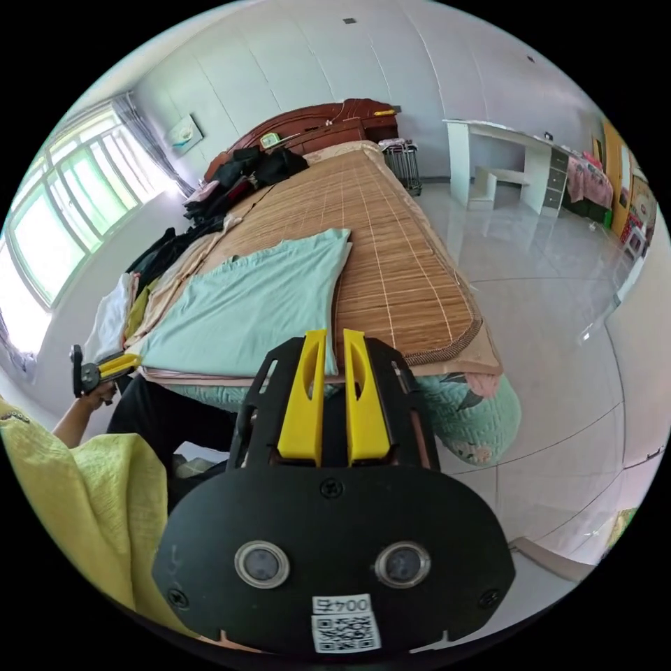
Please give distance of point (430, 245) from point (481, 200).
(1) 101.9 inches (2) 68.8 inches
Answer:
2
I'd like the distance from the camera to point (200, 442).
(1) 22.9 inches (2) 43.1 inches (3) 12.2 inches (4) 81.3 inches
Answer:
1
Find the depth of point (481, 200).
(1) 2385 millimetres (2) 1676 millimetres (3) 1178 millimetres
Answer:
3
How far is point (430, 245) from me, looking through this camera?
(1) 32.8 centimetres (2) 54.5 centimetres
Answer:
1
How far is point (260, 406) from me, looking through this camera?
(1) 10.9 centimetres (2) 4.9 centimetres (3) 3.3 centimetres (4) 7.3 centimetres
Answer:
4
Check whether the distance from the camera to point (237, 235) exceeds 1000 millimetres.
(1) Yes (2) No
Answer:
2
